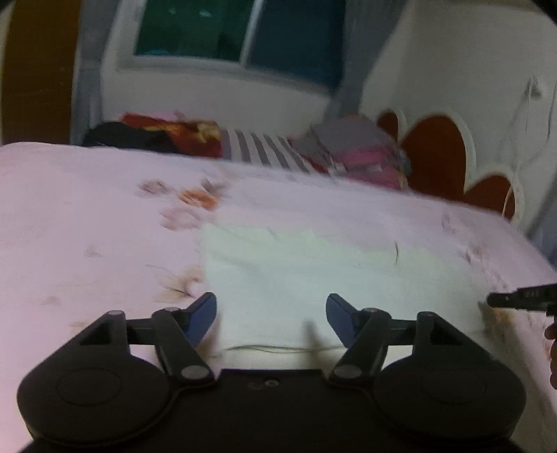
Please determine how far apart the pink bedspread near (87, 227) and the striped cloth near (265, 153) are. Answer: 130 centimetres
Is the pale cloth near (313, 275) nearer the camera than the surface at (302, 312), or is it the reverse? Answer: the surface at (302, 312)
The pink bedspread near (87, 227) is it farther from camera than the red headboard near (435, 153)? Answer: no
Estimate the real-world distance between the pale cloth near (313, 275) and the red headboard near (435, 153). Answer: 152 centimetres
